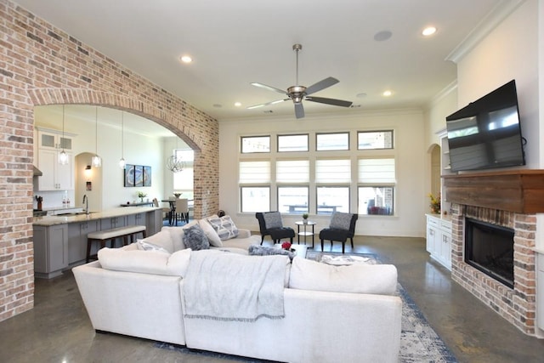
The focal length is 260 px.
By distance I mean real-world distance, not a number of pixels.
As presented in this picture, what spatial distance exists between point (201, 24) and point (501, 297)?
477cm

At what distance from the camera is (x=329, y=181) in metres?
7.45

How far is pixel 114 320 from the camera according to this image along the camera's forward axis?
2.46 metres

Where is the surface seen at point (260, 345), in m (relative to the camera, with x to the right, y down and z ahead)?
(-0.09, 1.34, 2.13)

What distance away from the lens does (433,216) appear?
5.08 metres

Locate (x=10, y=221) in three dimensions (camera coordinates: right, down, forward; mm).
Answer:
(-2836, 433, 2826)

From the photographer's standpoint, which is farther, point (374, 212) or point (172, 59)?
point (374, 212)

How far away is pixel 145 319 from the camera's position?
7.75 feet

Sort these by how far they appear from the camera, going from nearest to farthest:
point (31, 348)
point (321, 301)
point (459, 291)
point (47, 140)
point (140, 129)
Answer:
point (321, 301) → point (31, 348) → point (459, 291) → point (47, 140) → point (140, 129)

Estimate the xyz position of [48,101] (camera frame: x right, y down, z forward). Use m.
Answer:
(-2.71, -0.97, 3.16)

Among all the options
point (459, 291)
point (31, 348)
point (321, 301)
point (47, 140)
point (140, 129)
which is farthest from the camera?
point (140, 129)

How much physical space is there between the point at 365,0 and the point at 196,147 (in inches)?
202

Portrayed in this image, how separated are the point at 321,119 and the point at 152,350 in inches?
257

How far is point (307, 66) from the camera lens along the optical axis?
4.38 m

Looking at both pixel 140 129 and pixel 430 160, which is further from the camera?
pixel 140 129

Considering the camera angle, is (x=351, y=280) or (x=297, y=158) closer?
(x=351, y=280)

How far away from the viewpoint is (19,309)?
2.92m

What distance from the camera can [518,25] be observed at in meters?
2.79

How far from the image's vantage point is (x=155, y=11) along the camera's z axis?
2.99 m

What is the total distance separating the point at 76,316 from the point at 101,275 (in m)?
1.03

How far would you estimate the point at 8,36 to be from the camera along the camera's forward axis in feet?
9.19

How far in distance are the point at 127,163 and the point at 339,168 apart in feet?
23.2

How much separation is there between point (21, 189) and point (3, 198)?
18 centimetres
